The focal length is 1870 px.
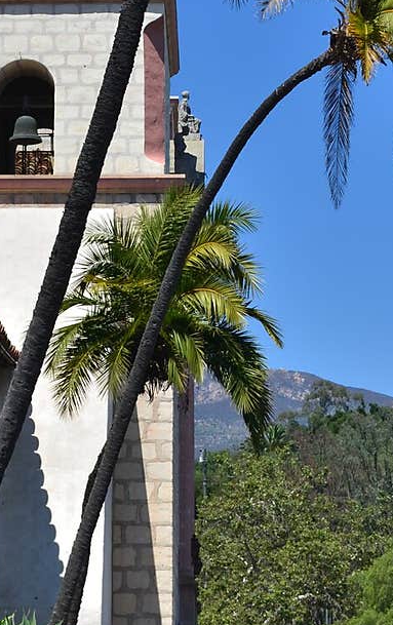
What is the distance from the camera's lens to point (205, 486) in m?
71.4

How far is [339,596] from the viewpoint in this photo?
54265 mm

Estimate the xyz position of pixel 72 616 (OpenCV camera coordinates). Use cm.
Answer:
(-133, 324, 2031)

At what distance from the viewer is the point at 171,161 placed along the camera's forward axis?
3108cm

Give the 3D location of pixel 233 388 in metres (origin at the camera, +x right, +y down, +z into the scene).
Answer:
(0.48, 0.99, 24.73)

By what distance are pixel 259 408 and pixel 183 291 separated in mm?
2009

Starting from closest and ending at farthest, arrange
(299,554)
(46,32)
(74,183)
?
(74,183)
(46,32)
(299,554)

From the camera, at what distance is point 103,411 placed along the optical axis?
90.6 ft

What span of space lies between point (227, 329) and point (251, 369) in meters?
0.63

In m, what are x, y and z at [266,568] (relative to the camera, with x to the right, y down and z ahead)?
(1.91, 6.99, 52.31)

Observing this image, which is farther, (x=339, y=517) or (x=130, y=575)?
(x=339, y=517)

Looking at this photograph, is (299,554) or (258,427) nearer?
(258,427)

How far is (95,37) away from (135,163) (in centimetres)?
212

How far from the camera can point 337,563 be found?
52.3 m

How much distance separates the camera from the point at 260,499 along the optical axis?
175 feet

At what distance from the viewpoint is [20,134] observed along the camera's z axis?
28.6 meters

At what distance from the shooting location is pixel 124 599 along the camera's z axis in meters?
28.6

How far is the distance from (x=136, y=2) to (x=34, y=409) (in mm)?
14351

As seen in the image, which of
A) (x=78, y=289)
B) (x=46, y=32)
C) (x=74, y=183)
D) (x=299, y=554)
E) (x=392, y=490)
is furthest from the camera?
(x=392, y=490)

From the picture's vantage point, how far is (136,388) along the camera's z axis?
21623 mm

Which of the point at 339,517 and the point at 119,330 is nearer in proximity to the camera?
the point at 119,330

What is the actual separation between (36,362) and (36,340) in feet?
0.55

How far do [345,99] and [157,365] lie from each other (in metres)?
4.54
